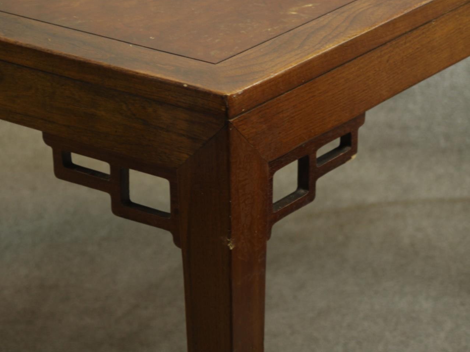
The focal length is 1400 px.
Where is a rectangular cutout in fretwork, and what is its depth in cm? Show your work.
Pixel: (291, 183)
Edges: (274, 210), (307, 157)
Span in pixels = √((307 − 274)² + (210 − 157)²) = 62 px
Real span ≈ 5.0 cm
Depth = focal length × real span / span in pixels = 1400 × 5.0 / 62 = 112.9 cm
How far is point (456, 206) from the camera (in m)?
1.08
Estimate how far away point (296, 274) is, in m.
1.00
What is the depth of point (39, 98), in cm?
72.8
